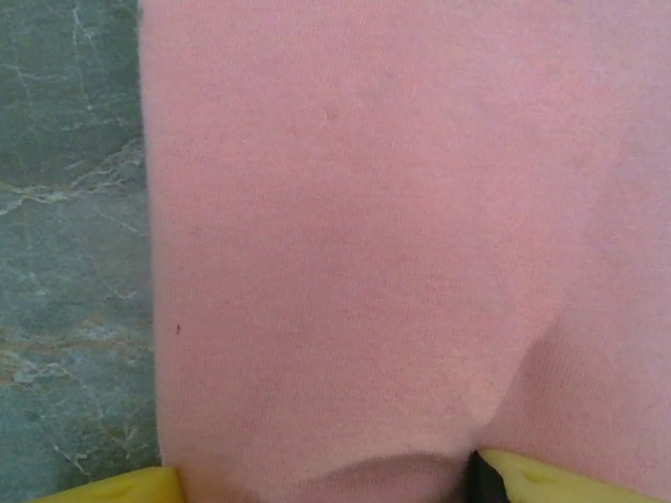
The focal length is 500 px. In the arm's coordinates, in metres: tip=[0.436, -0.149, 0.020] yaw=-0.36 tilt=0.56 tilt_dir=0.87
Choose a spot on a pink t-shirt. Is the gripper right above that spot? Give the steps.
Pink t-shirt: pixel (442, 202)
Spot straight below the gripper: (320, 476)
Offset right in the image ≈ 0.025 m
Offset up in the image ≈ 0.052 m
Image right, in the arm's axes = (cos(yaw), sin(yaw)) = (cos(-0.36), sin(-0.36)) = (0.936, -0.352)
Image up, in the arm's axes = (-sin(yaw), cos(yaw)) = (0.352, 0.936)
Move = offset right × image right + offset up × image up = 0.025 × (0.936, -0.352) + 0.052 × (0.352, 0.936) = (0.042, 0.040) m
Goal = tip + move = (0.436, -0.149) + (0.042, 0.040) = (0.478, -0.109) m
Length of the move = √(0.042² + 0.040²) = 0.058 m
Lined up (within 0.02 m)? 0.058 ≥ 0.02, so no
